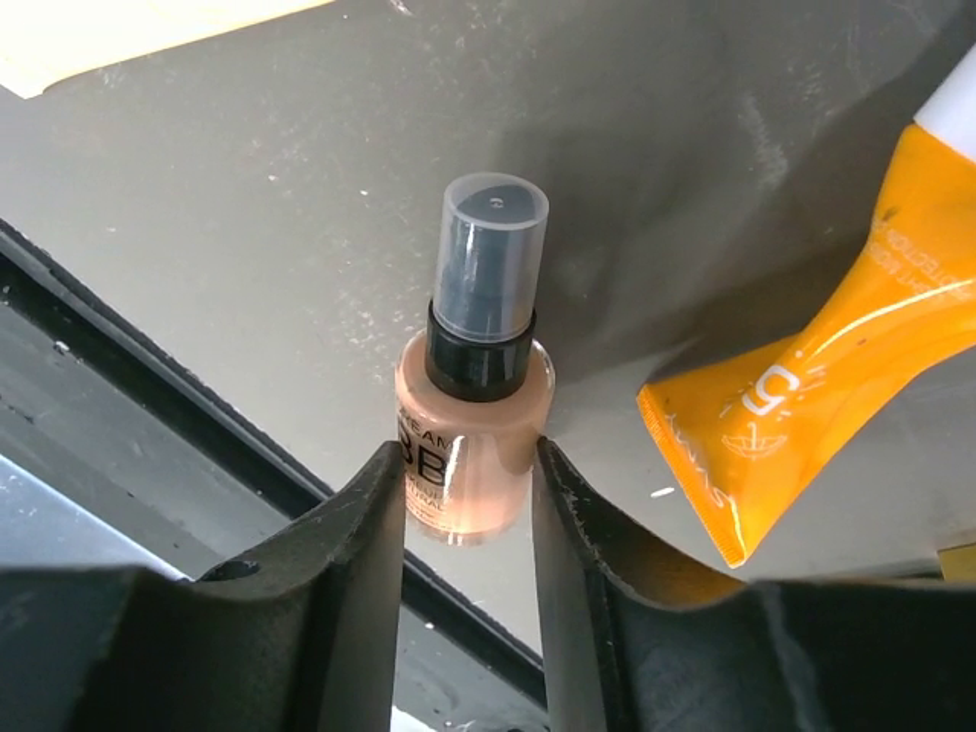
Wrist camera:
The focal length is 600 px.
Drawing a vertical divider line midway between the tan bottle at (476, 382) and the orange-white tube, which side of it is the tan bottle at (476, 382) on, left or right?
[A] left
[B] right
[A]

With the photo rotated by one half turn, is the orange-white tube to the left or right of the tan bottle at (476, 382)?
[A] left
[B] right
[A]

